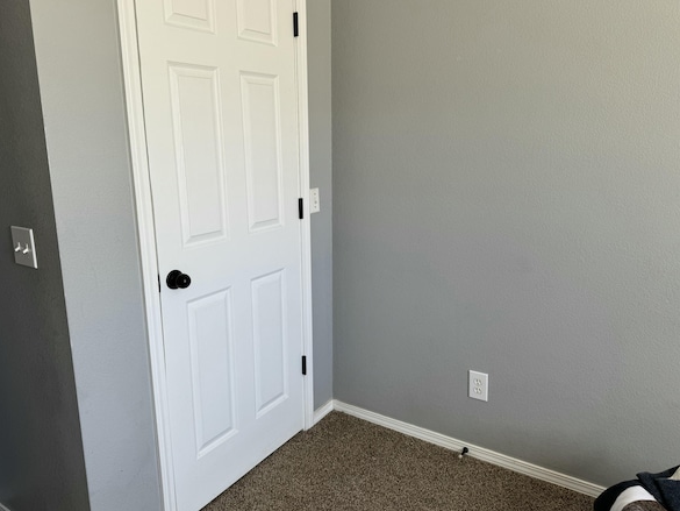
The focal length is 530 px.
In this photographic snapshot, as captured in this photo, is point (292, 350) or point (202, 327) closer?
point (202, 327)

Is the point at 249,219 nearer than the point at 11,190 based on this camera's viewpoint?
No

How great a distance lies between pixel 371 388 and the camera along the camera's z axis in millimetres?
2629

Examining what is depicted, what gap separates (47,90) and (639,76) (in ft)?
6.02

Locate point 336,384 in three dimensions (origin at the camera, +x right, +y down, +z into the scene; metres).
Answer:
(-0.02, 0.67, 2.75)

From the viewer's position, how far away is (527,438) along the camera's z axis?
88.0 inches

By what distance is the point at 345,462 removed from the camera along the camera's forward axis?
2323 mm

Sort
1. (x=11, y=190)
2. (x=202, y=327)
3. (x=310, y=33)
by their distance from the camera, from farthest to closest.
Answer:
(x=310, y=33), (x=202, y=327), (x=11, y=190)

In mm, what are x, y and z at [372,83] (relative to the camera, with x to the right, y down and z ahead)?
(144, -762, 2326)

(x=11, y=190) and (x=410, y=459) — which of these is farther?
(x=410, y=459)

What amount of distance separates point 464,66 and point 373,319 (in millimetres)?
1197

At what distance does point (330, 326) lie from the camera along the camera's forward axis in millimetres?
2674

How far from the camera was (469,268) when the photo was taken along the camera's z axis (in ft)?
7.33

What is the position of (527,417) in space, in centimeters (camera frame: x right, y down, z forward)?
(78, 67, 222)

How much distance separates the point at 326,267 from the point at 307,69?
920 millimetres

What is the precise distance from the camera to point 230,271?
6.62ft

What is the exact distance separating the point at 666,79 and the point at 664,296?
732 mm

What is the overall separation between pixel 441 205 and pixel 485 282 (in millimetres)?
371

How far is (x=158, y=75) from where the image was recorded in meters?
1.64

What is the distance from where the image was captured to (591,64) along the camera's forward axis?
1.86 meters

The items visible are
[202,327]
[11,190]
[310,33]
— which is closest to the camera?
[11,190]

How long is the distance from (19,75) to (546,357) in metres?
2.04

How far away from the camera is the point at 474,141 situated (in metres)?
2.12
